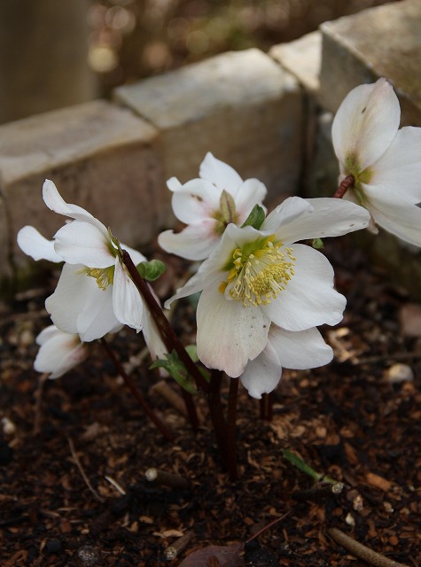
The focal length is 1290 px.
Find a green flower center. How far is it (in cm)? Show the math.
Pixel: (259, 272)
Edges: (230, 295), (291, 248)
Size in the image = √((291 − 230)² + (295 − 248)²) = 77 px
Real size ≈ 2.7 cm
Depth = focal length × real size / size in the image = 1290 × 2.7 / 77 = 45.2 cm
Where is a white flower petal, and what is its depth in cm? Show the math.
Pixel: (323, 221)
Edges: (265, 229), (366, 212)
Size in the image = √((366 − 265)² + (229 − 212)²) = 102 px
Real size ≈ 3.5 cm
Depth = focal length × real size / size in the image = 1290 × 3.5 / 102 = 44.3 cm
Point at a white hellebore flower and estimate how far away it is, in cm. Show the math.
Pixel: (268, 282)
Edges: (198, 354), (346, 202)
Size in the image = √((346 − 198)² + (354 − 202)²) = 212 px
Real size ≈ 7.5 cm
Depth = focal length × real size / size in the image = 1290 × 7.5 / 212 = 45.6 cm
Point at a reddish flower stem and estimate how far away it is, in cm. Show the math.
Pixel: (164, 322)
Edges: (121, 252), (205, 390)
Size in the image = √((205 − 121)² + (390 − 252)²) = 162 px
Real size ≈ 6.1 cm
Depth = focal length × real size / size in the image = 1290 × 6.1 / 162 = 48.6 cm
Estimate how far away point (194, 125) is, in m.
0.681
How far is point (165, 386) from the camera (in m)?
0.583
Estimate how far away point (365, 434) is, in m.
0.572
